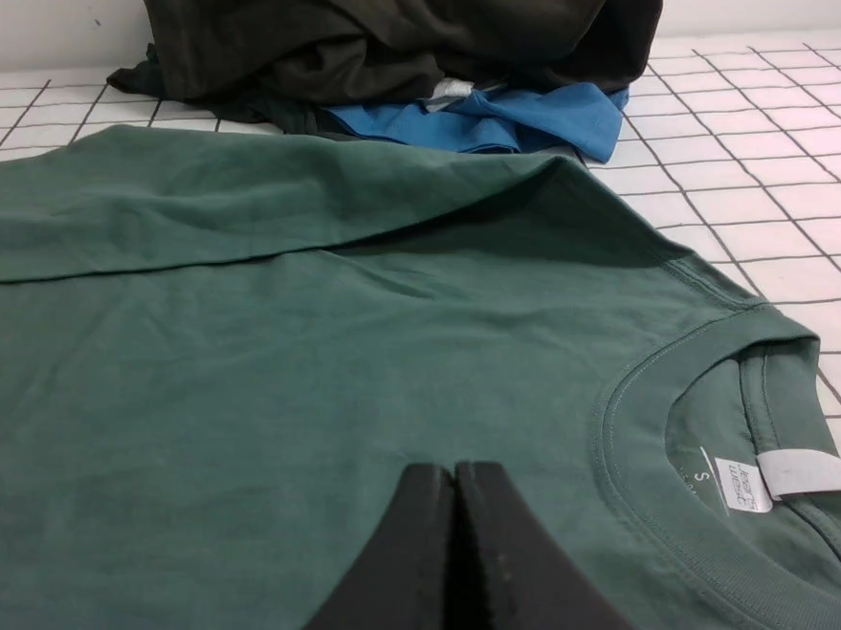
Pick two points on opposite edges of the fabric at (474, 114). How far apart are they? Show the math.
Real size ≈ 18.4 cm
Edge pixels: (345, 106), (621, 124)
Apparent size = √((621 - 345)² + (124 - 106)²) = 277 px
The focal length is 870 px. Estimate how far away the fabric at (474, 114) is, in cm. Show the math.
Depth = focal length × real size / apparent size = 870 × 18.4 / 277 = 57.8 cm
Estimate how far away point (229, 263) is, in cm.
46.2
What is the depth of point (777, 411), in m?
0.351
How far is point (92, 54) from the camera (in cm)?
73.3
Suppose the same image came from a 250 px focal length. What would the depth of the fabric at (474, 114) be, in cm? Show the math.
Depth = focal length × real size / apparent size = 250 × 18.4 / 277 = 16.6 cm
